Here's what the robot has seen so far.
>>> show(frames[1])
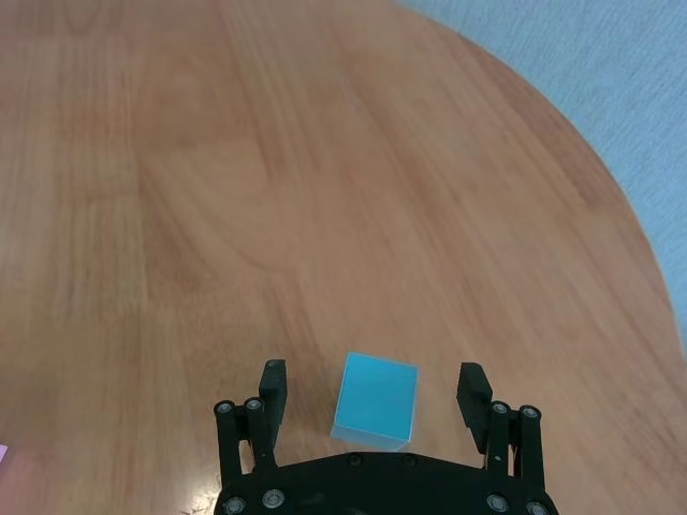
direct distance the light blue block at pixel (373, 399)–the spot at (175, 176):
0.179 metres.
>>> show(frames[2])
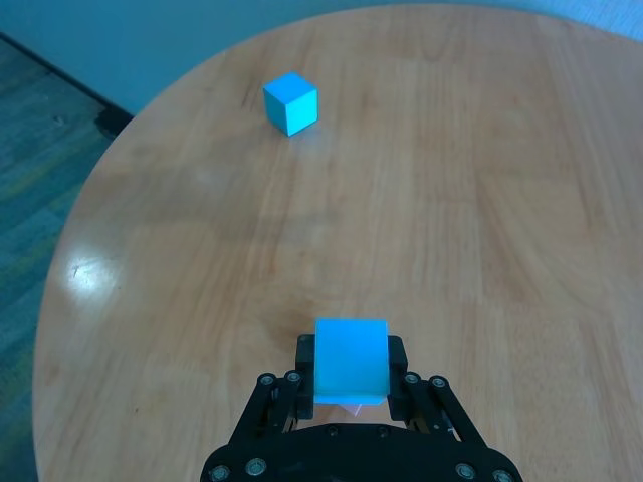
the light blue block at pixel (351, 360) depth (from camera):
0.153 metres.
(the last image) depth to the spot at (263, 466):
0.094 metres.
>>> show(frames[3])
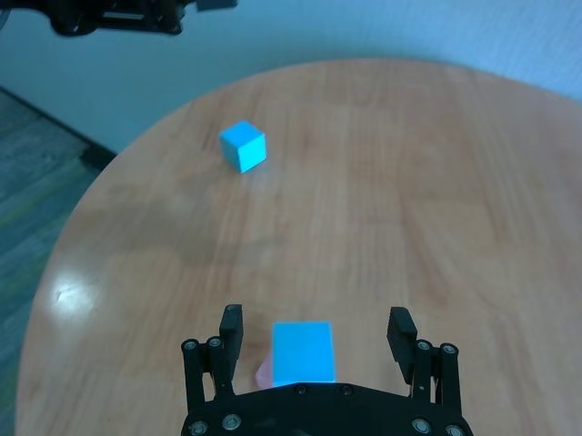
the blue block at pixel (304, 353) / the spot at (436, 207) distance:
0.197 metres.
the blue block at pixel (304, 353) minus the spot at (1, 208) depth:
-1.134 metres.
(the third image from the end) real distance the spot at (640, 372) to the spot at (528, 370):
0.061 metres.
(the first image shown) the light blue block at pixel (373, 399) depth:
0.169 metres.
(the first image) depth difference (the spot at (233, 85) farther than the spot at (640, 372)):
0.088 metres.
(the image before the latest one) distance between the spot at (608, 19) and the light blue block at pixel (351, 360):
0.460 metres.
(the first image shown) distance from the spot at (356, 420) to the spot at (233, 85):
0.252 metres.
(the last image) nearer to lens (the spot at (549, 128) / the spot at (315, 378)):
The spot at (315, 378).
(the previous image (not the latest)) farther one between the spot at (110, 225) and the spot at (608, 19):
The spot at (608, 19).
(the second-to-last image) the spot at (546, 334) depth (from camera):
0.231 metres.
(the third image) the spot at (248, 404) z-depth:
0.100 metres.
